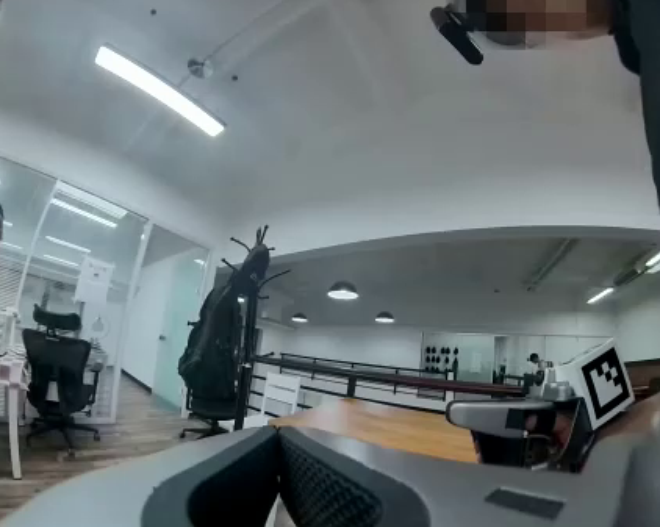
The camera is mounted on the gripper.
I'd like the distance from the camera to the black bag seen at (218,346). Roughly is fine.

Approximately 0.9 metres.

Kindly provide the distance between the spot at (114,382) and the black coat rack seen at (257,258). Roughly is fine.

Approximately 2.2 metres.

How far is the spot at (308,125) from me, looking through this camera? Roughly is fine.

Approximately 2.8 metres.

How far back from the lens is the black coat rack seen at (257,258)? Roughly is fine.

Approximately 1.1 metres.

When you look at this picture and think about how far things are from the camera, which would you say is nearer, the spot at (211,318) or the spot at (446,236)?

The spot at (211,318).

whats closer to the camera the spot at (171,396) or the spot at (88,172)

The spot at (88,172).

Work out how far the spot at (114,382) is from the camera's viewpoint. Roughly is fine.

Approximately 1.6 metres.

